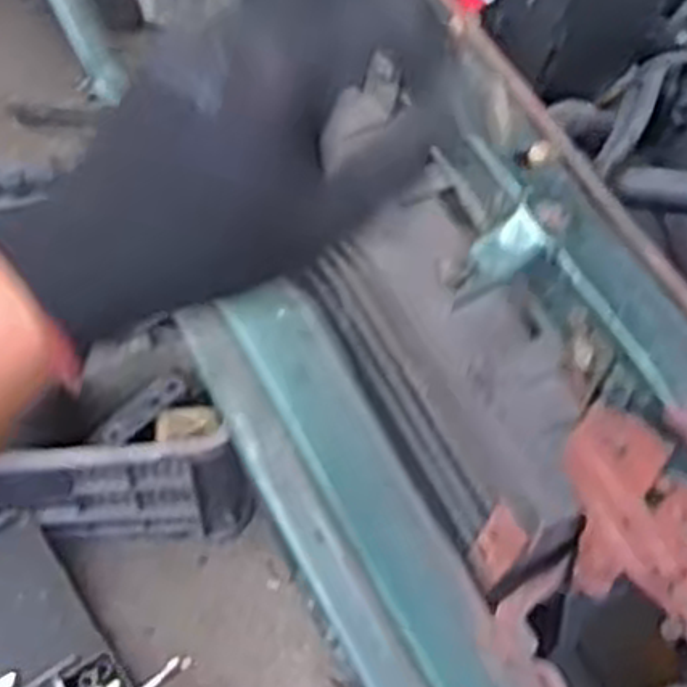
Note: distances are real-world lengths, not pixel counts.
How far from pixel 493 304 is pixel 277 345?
0.459ft

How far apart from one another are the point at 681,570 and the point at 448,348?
0.163 meters

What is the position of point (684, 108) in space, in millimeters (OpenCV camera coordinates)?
(232, -160, 870)

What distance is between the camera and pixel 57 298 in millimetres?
375

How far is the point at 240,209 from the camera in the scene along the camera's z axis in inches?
14.47

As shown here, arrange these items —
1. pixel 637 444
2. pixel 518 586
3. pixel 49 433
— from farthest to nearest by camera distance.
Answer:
1. pixel 49 433
2. pixel 518 586
3. pixel 637 444

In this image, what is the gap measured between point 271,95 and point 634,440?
10.25 inches

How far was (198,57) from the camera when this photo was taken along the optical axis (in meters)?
0.380

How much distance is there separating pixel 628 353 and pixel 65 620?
109.8cm

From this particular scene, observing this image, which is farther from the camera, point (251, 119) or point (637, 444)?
point (637, 444)

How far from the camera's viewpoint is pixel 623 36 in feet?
2.698

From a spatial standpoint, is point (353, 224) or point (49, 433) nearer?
point (353, 224)

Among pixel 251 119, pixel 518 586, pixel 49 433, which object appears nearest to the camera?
pixel 251 119

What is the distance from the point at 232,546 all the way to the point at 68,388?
294mm

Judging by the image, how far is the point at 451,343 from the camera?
2.075 ft

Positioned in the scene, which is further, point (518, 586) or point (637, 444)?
point (518, 586)

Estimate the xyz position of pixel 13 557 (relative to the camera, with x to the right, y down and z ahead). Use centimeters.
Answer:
(-40.7, 26.4, 148.1)

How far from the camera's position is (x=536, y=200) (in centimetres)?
60.1

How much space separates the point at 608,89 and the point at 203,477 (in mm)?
731

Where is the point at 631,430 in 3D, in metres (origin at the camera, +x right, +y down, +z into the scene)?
(0.124, 0.038, 0.545)

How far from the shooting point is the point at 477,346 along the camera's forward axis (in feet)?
2.064

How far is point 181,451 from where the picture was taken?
4.534 feet

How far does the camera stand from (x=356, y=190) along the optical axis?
38.8 centimetres
